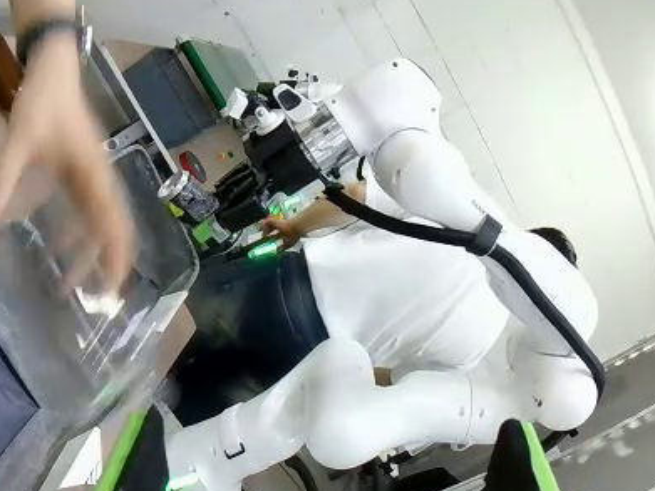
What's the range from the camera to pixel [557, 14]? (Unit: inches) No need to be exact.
Around 125 inches
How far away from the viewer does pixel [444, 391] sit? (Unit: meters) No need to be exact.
Around 0.84 meters
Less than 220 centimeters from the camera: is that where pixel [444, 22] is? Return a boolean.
False
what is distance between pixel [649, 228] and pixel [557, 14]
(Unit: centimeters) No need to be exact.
Around 143 centimeters
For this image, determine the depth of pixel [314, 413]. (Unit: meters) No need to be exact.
Around 0.83 meters
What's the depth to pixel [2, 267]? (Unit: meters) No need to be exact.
Around 0.56 meters
